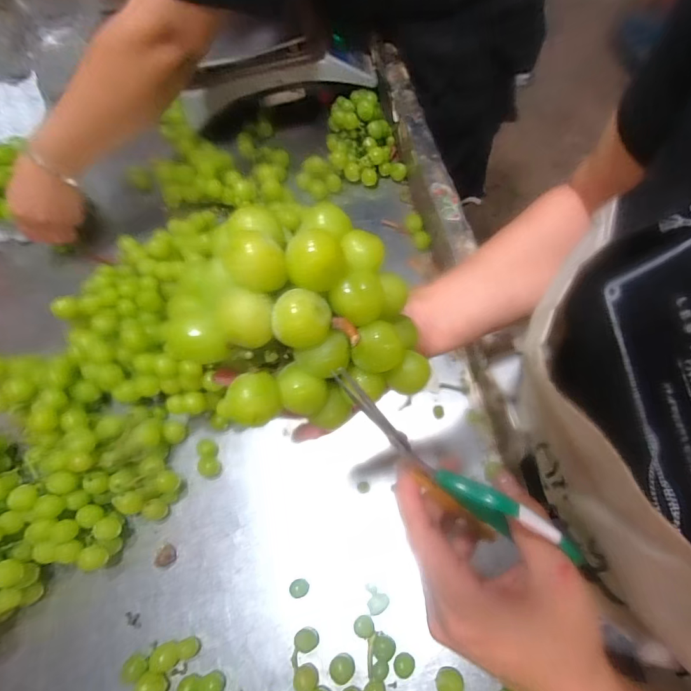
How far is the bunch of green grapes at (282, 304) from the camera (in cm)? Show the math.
Edges: (166, 333), (416, 333)
True size ≈ 12.9 cm
Size in the image = 416 - 166 = 250 px
Focal length ≈ 400 px
Depth = focal length * true size / size in the image = 400 * 12.9 / 250 = 20.6 cm
